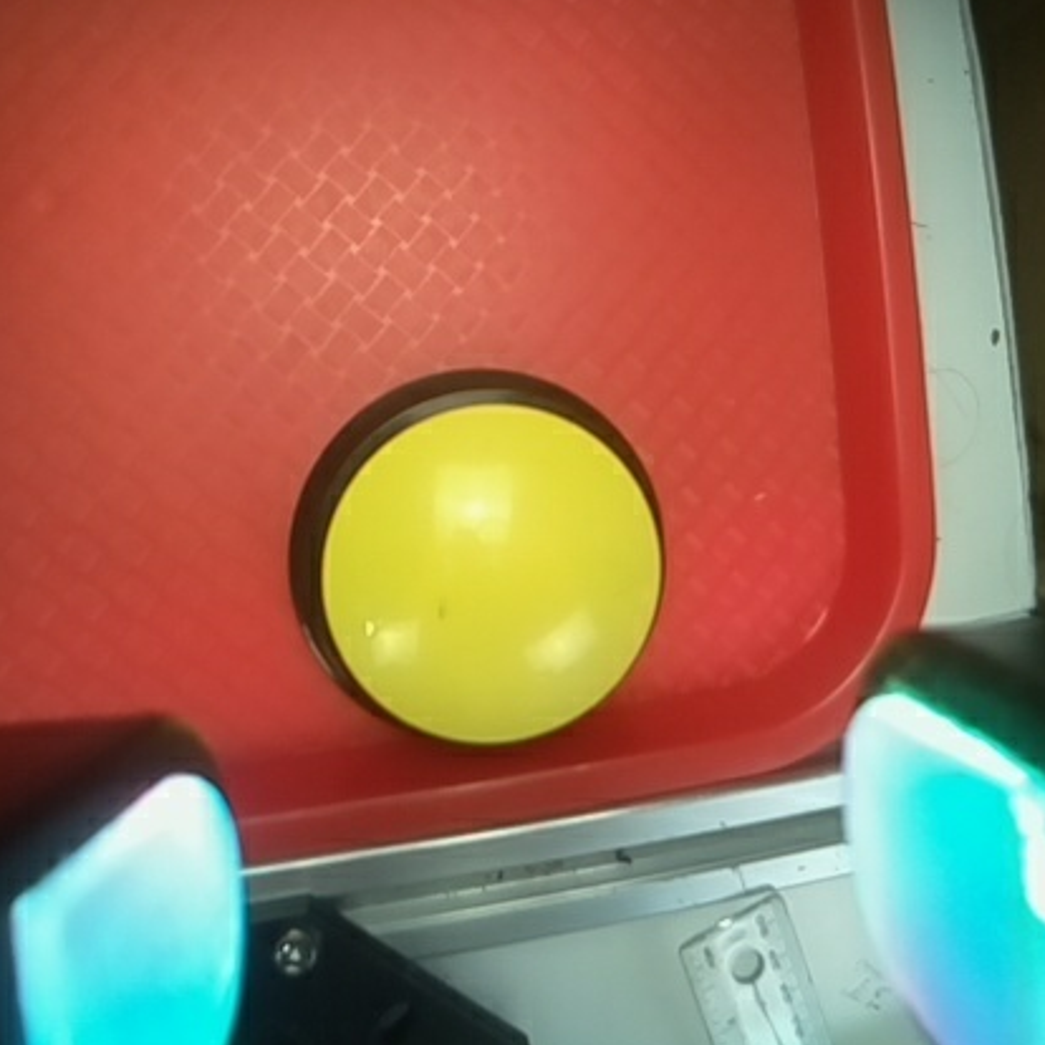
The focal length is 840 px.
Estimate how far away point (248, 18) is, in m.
0.184
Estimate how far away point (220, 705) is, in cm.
18.5
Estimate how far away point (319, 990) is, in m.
0.176
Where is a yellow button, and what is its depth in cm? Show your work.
Position in the image: (488, 569)
Opposite edges: (477, 372), (477, 745)
Apparent size = 745 - 372 = 373 px
Physical size ≈ 7.7 cm
Distance = focal length · physical size / apparent size = 840 · 7.7 / 373 = 17.3 cm
